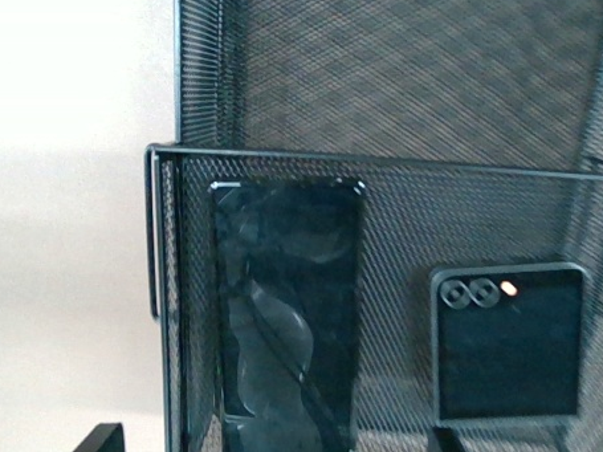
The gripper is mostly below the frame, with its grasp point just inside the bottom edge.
For the gripper to line up with the small black flip phone at (510, 345), what vertical move in the end effector's frame is needed? A rough figure will do.
Answer:
Jog 5mm up.
Please find the distance between the long slim black slab at (288, 322) and the gripper's fingertips. A rough figure will do.
Answer:
Something like 140mm.
how far ahead along the gripper direction is the small black flip phone at (510, 345)
A rough figure will do.
Answer:
It's 83mm.
lateral delta fingertips to the small black flip phone at (510, 345)
A rough figure will do.
Answer:
106mm right or so.
